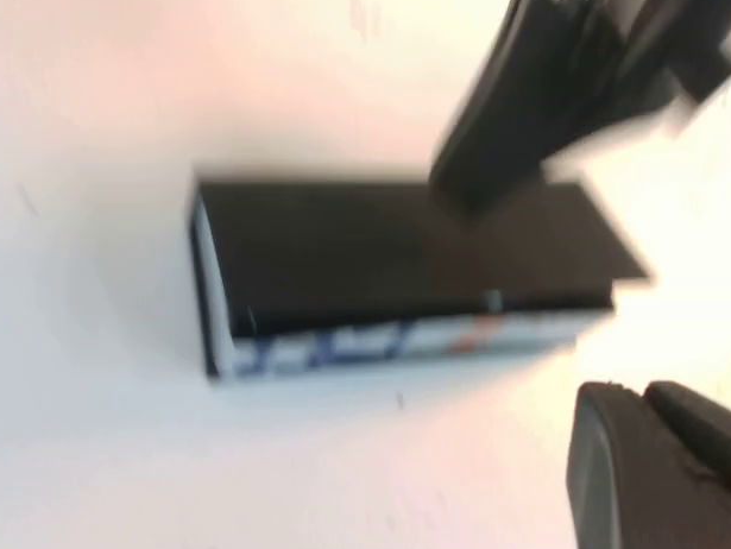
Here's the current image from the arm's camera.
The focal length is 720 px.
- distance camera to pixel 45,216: 11.7 inches
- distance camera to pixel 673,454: 3.5 inches
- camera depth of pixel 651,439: 3.6 inches
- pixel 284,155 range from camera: 13.6 inches
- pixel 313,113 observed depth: 14.2 inches
